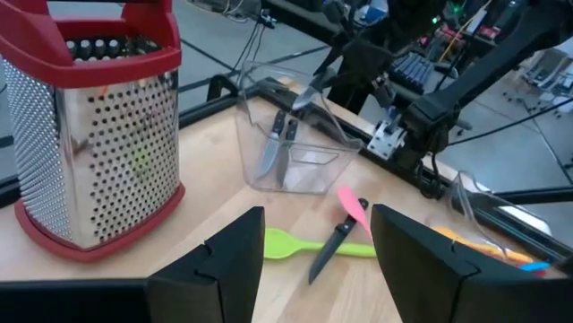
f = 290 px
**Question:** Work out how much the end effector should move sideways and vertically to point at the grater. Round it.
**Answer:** Left: 6 inches; up: 0 inches.

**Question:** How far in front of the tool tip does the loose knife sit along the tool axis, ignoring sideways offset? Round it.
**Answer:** About 9 inches.

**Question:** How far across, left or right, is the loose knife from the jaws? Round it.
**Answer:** Right: 2 inches.

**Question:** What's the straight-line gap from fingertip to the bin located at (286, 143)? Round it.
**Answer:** About 11 inches.

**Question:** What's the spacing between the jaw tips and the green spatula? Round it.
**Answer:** About 11 inches.

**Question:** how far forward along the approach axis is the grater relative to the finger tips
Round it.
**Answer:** About 4 inches.

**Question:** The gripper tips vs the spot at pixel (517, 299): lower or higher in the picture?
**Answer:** In the picture, the gripper tips appear higher than the spot at pixel (517, 299).

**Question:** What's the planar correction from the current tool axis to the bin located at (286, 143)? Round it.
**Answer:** Left: 1 inch; down: 2 inches.

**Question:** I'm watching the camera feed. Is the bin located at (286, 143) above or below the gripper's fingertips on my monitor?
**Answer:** The bin located at (286, 143) appears above the gripper's fingertips in the photo.

